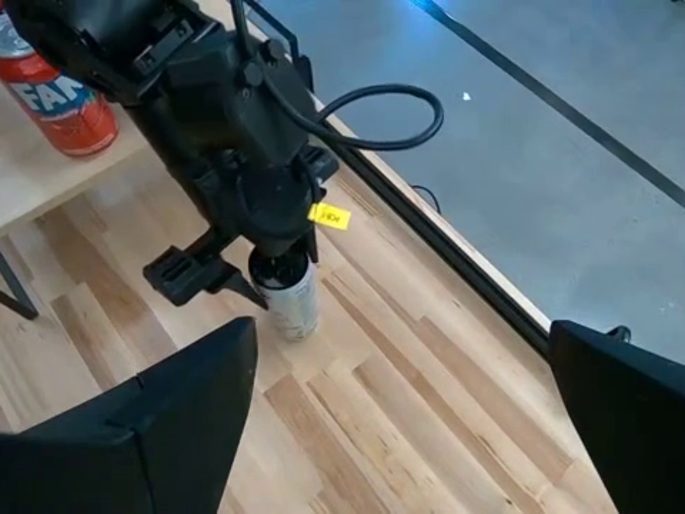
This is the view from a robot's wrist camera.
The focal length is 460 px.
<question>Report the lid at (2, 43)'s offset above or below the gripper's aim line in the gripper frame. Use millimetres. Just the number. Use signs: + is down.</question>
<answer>-87</answer>
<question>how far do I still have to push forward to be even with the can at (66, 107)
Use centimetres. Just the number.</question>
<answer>33.6</answer>
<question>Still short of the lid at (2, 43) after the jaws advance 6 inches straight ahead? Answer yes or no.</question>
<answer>Yes.</answer>
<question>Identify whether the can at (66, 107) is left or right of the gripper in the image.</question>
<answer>left</answer>
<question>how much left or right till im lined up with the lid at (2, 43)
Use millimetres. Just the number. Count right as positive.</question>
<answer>-306</answer>
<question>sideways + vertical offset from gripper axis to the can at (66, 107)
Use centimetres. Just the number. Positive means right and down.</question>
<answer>-28.6, -3.7</answer>
